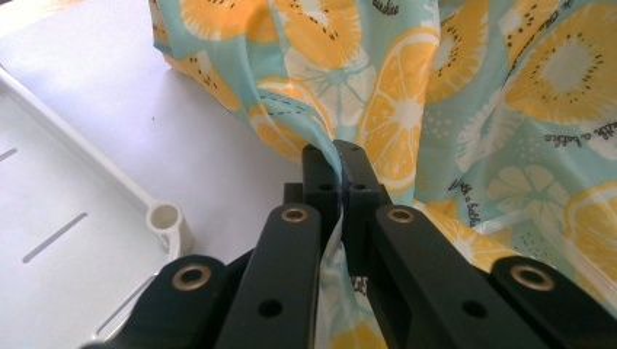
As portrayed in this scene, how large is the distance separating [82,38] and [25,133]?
93mm

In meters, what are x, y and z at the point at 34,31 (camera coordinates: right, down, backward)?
(-0.210, -0.110, -0.240)

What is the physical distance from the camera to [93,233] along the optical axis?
0.177 m

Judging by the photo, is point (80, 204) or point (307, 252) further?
point (80, 204)

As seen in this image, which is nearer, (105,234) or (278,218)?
(278,218)

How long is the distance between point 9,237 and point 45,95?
0.102 meters

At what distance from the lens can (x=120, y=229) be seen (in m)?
0.180

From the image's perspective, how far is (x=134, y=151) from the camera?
0.207 m

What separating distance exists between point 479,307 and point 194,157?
19.5 centimetres

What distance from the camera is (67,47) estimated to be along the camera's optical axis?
238 millimetres

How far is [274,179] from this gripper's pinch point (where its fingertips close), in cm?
11.1

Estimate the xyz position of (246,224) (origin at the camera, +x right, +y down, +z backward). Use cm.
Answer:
(-3.9, 3.1, -19.7)

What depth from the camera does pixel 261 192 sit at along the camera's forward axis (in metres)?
0.209

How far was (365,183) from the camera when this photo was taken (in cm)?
9.1

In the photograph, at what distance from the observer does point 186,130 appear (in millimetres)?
222

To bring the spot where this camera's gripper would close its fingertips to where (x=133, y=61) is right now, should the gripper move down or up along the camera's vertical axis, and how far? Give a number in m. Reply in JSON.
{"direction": "up", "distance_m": 0.082}

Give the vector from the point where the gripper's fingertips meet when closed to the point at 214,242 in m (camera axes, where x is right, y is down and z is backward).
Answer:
(-0.061, 0.045, -0.081)

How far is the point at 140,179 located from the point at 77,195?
34mm

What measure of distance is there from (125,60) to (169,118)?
6.6 cm

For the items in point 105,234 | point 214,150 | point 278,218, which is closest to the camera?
point 278,218

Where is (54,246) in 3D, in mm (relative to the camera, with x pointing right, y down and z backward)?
(-138, 39, -170)

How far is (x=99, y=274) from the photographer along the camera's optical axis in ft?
0.551

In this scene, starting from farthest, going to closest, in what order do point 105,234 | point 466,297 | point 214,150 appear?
point 214,150, point 105,234, point 466,297

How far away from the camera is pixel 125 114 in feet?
0.719

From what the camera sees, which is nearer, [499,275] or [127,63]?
[499,275]

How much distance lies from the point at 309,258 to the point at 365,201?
30 mm

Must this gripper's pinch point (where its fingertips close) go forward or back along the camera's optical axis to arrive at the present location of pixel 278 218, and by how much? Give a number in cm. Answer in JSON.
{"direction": "back", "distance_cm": 3.0}
